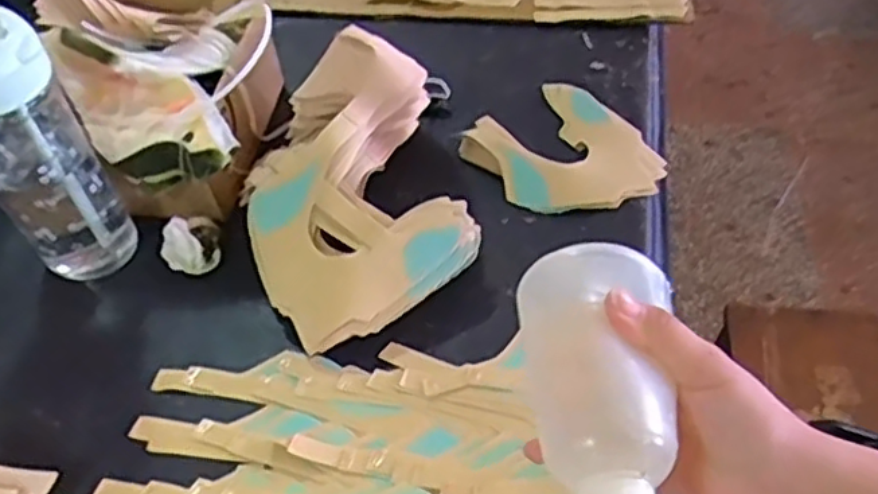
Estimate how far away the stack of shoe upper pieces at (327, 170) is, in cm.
66.7
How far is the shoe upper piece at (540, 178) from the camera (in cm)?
77.9
